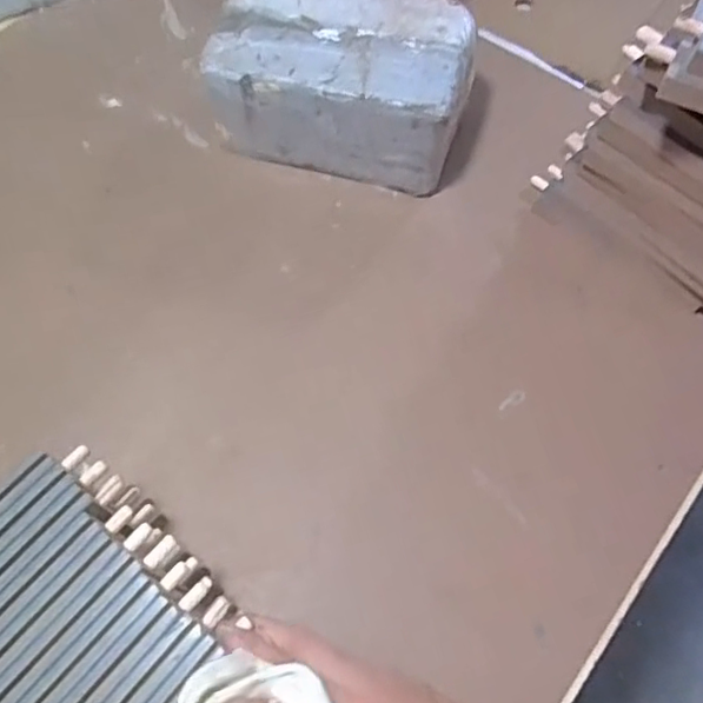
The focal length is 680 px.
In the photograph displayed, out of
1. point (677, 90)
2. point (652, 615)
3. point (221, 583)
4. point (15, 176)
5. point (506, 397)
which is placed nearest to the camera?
point (677, 90)

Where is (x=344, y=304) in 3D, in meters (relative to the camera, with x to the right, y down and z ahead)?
(-0.006, -0.038, 0.540)

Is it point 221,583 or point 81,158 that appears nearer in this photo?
point 221,583

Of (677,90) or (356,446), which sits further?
(356,446)

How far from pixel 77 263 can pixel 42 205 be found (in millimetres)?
69

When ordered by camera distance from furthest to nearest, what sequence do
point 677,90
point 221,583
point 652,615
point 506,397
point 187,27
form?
1. point 652,615
2. point 187,27
3. point 506,397
4. point 221,583
5. point 677,90

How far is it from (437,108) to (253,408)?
0.260m

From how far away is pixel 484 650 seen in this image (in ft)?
1.427

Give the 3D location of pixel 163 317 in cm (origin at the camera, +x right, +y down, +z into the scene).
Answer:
(-15.1, -2.7, 53.9)

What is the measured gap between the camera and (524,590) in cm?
44.9

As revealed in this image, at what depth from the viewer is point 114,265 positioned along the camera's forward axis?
557mm

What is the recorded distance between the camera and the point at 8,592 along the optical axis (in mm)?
339

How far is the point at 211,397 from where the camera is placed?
0.510 metres

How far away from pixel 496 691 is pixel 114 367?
0.352 meters

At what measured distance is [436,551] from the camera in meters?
0.459

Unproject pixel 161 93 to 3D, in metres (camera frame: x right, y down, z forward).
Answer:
(-0.180, -0.245, 0.639)

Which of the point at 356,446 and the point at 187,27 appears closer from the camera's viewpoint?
the point at 356,446

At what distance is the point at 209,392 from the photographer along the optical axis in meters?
0.512

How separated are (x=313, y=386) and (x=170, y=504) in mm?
132

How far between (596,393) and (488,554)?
0.142 m

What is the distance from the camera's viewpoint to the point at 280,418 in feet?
1.633

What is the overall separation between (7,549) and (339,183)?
0.388 metres

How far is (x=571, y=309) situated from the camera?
52.5 cm
